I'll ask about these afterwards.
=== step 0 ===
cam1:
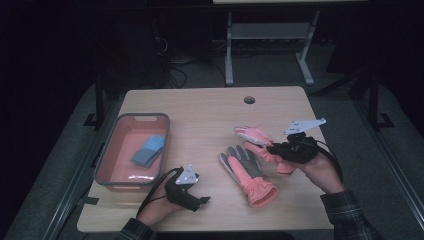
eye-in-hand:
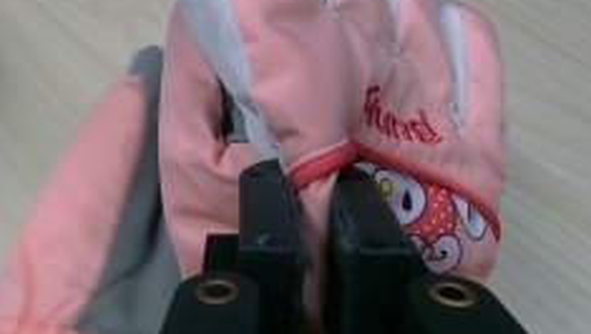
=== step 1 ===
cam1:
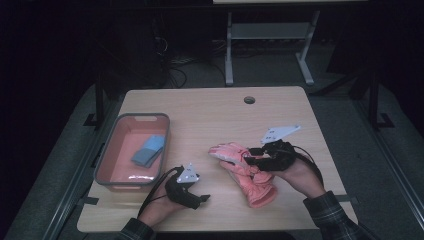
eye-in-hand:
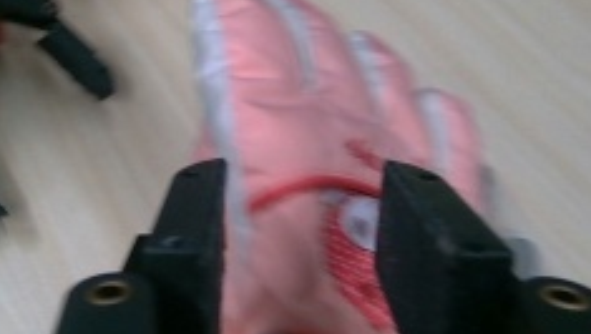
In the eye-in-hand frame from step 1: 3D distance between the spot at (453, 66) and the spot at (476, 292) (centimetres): 23.0
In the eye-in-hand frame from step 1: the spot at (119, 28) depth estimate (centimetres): 29.5
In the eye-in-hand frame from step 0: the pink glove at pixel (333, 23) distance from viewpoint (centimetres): 10.0
